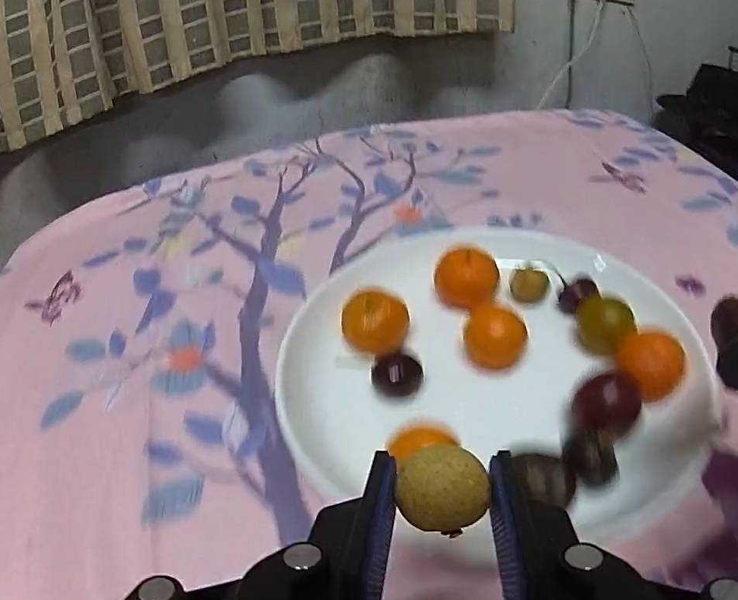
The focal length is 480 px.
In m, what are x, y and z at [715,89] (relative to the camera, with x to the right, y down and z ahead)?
(0.833, -0.566, 0.888)

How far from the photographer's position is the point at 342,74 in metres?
0.946

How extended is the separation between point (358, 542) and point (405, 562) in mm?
144

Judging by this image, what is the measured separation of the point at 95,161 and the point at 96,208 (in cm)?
47.6

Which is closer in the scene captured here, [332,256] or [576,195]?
[332,256]

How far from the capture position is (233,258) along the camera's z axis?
1.344 ft

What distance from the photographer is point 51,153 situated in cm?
83.8

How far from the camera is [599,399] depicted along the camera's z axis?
0.216m

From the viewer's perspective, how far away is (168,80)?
2.370 feet

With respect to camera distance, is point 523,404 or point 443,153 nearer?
point 523,404

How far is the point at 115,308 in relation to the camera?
0.377 meters

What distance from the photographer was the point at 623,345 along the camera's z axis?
0.805 feet

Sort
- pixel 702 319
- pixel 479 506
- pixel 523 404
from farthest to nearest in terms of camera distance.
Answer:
pixel 702 319, pixel 523 404, pixel 479 506

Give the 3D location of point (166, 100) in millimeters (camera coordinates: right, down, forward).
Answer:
(-428, -414, 871)

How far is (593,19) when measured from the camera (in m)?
0.957

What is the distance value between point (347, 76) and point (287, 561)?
102.4 centimetres

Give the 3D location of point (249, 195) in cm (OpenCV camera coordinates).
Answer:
(-12.8, -11.1, 49.2)

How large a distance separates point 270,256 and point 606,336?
0.894 feet

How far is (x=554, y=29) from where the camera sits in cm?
96.5

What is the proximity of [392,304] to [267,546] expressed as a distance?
161mm

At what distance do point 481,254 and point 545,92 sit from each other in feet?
3.112

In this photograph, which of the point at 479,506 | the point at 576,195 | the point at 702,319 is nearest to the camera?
the point at 479,506
